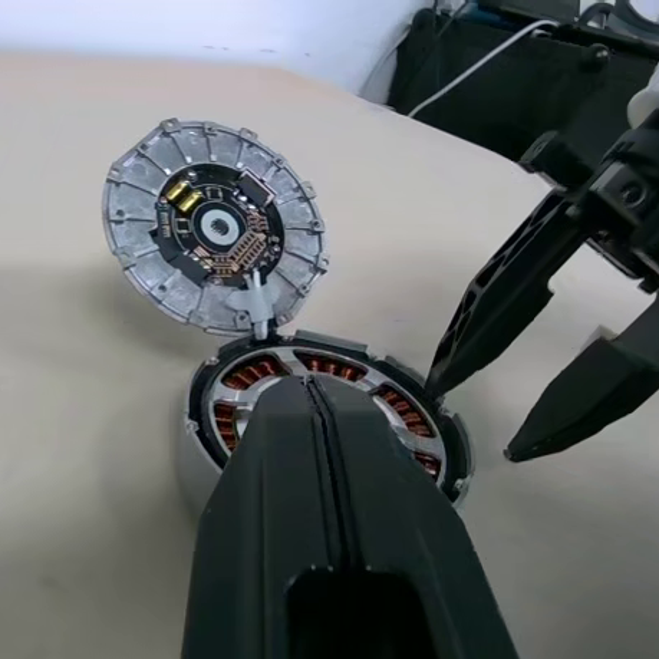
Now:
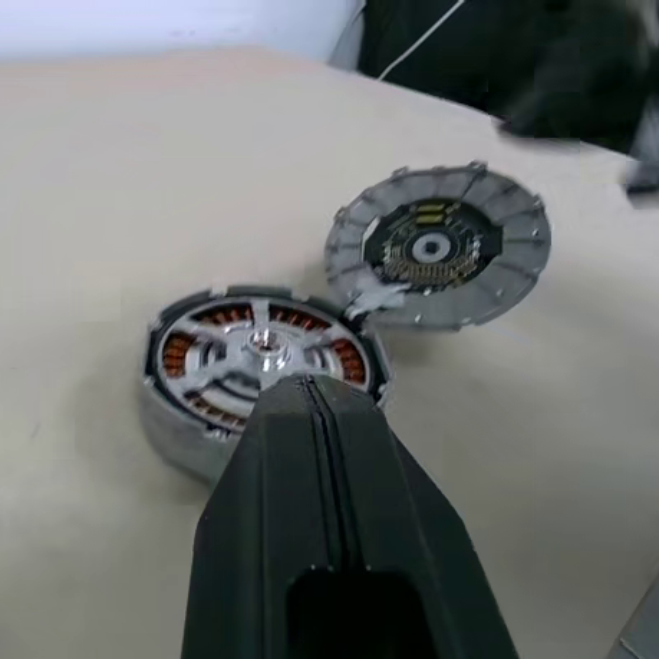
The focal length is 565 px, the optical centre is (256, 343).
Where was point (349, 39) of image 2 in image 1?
[381, 73]
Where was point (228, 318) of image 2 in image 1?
moved
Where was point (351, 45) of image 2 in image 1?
[382, 79]
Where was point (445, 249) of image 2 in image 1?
moved
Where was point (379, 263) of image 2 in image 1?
moved
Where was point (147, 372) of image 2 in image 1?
moved
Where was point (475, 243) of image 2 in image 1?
moved
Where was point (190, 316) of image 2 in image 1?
moved
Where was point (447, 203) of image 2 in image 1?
moved
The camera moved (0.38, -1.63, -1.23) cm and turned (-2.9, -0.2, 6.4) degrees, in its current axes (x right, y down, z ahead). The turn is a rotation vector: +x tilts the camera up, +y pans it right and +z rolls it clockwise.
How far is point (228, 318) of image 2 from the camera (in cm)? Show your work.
Match in image 1: it moved, so can't triangulate
Estimated depth ≈ 22.0 cm
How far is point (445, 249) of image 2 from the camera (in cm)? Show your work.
Match in image 1: it moved, so can't triangulate
Estimated depth ≈ 23.7 cm
